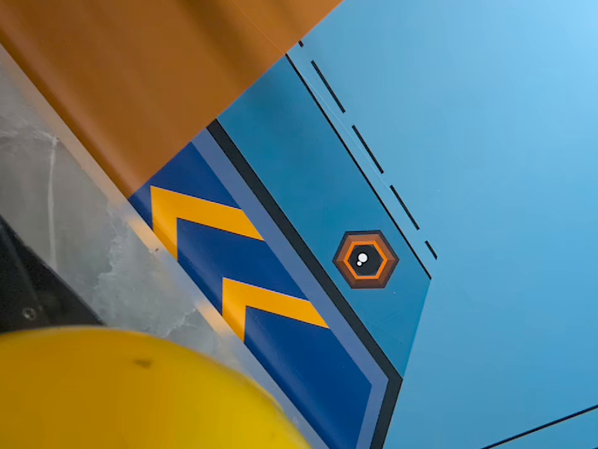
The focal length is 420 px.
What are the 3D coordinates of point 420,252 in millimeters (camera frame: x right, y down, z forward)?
(87, 19, 292)

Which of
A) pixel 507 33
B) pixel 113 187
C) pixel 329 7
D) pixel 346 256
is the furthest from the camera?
pixel 113 187

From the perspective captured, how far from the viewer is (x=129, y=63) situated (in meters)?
0.308

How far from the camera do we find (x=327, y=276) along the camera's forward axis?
32.0 centimetres

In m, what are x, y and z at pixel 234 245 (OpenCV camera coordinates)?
(-0.047, 0.016, 0.333)

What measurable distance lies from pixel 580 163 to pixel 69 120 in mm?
347

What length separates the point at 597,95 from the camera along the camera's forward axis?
0.229 metres

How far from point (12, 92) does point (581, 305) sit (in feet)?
1.277

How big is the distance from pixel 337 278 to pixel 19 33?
270mm

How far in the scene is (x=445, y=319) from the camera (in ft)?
0.994

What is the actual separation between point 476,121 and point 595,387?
207 millimetres

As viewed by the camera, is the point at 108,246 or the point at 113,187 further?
the point at 113,187

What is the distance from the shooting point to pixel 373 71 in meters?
0.264

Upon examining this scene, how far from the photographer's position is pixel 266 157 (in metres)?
0.302

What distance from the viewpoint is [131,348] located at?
0.235ft

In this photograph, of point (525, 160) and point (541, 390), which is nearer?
point (525, 160)

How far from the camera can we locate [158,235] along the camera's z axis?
349mm

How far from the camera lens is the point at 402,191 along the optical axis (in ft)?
0.926

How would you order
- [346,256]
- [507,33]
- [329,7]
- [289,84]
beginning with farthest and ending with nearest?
[346,256]
[289,84]
[329,7]
[507,33]

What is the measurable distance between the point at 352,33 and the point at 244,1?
6.9 cm

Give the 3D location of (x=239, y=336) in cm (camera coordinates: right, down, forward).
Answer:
(-4.8, 8.8, 36.0)

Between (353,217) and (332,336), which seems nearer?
(353,217)

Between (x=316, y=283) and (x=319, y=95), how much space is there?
128mm
